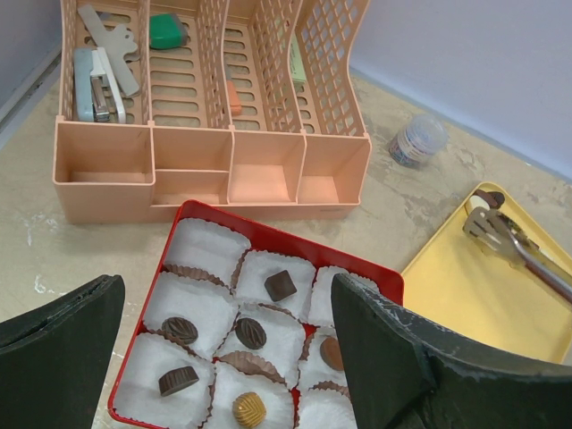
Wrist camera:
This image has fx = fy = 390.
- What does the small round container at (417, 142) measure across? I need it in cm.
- Approximately 5.1 cm.
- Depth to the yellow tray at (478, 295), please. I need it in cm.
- I'd say 49.7 cm.
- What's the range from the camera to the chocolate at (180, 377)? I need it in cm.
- The depth is 34.4 cm.
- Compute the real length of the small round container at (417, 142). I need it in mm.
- It's 75 mm long.
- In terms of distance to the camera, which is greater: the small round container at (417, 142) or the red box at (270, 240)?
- The small round container, it's more distant.
